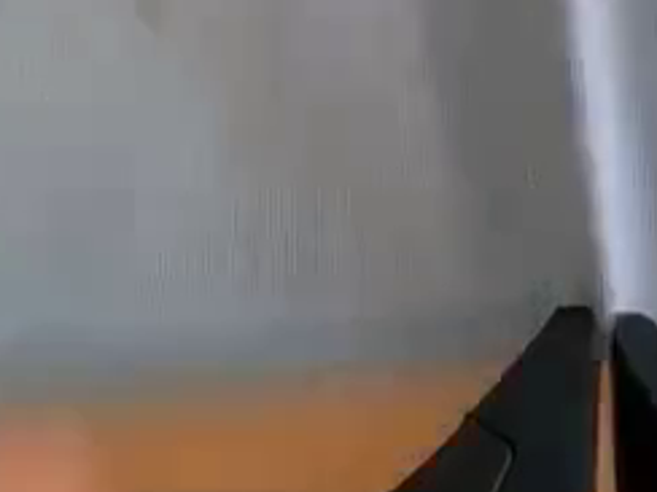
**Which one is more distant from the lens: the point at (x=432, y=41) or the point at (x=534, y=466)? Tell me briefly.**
Probably the point at (x=432, y=41).

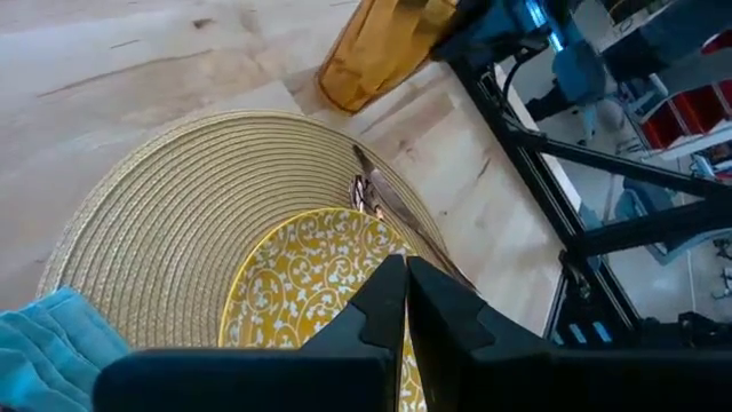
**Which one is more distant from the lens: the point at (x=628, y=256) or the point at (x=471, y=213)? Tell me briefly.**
Probably the point at (x=628, y=256).

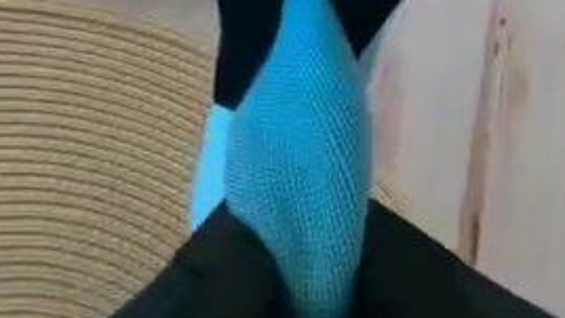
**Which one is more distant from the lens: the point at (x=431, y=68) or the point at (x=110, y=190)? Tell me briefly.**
Probably the point at (x=431, y=68).

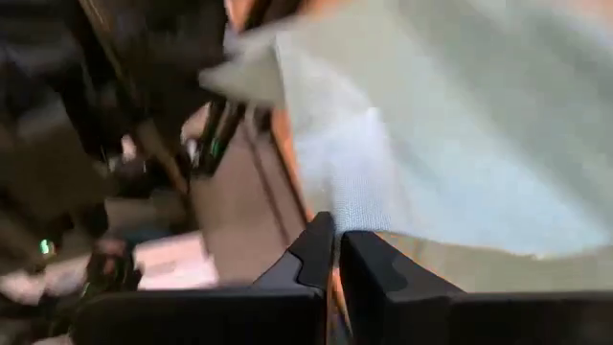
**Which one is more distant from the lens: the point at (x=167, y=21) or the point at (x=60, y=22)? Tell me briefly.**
Probably the point at (x=167, y=21).

